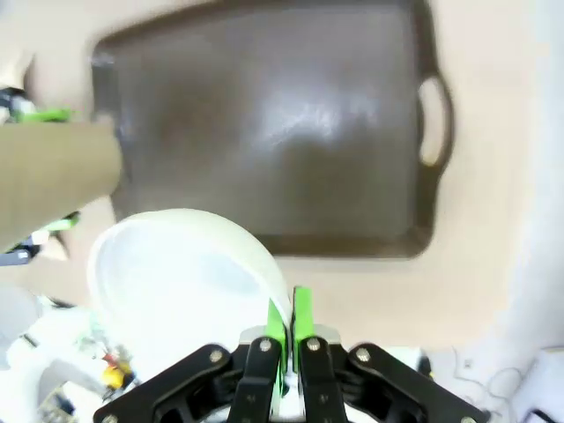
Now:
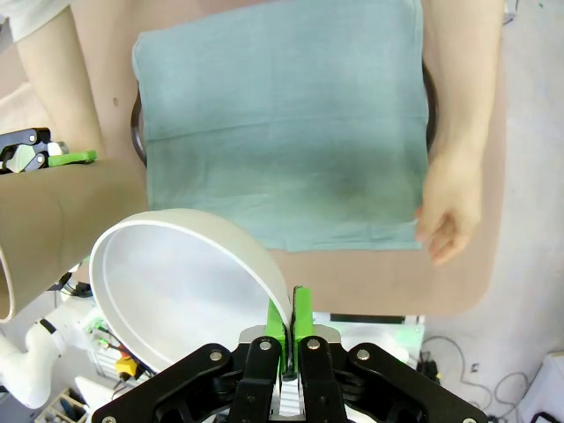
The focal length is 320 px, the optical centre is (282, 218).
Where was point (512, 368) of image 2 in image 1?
[506, 364]
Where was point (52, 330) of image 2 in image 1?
[36, 344]
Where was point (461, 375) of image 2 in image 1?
[454, 371]
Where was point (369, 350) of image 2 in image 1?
on the gripper
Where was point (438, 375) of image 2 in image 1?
[432, 372]
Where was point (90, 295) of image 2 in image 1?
[74, 307]
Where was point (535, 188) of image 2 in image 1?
[535, 185]
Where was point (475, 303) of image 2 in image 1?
[476, 336]
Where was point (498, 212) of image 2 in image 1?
[510, 245]
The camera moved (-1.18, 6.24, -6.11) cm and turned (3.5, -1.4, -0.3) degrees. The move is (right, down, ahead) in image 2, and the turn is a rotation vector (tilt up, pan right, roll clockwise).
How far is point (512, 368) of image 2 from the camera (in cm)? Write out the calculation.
Match in image 1: (506, 364)
Lens distortion: too large to triangulate
Depth by eye ≈ 137.5 cm
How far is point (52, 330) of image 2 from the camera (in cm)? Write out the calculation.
Match in image 1: (36, 344)
Lens distortion: too large to triangulate
Depth by eye ≈ 66.4 cm
